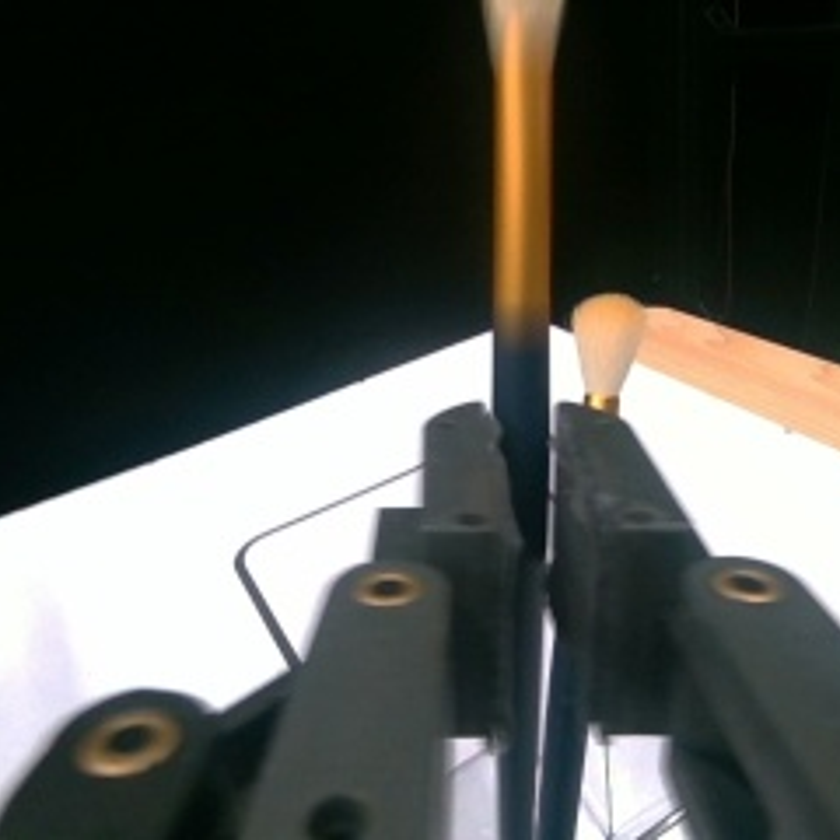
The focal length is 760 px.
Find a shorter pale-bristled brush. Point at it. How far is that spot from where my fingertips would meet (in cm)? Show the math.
Where the fingertips would meet: at (513, 464), depth ≈ 11.2 cm
Shorter pale-bristled brush: at (610, 348), depth ≈ 14.4 cm
Ahead = object depth - fingertip depth = 14.4 - 11.2 = 3.2 cm
Right of the fingertips ≈ 2.1 cm
Down from the fingertips ≈ -2.0 cm
Distance = sqrt(ahead^2 + right^2 + down^2) = sqrt(3.2^2 + 2.1^2 + (-2.0)^2) = 4.3 cm
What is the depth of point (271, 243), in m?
1.027
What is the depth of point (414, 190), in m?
1.114
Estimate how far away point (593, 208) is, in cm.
130.5
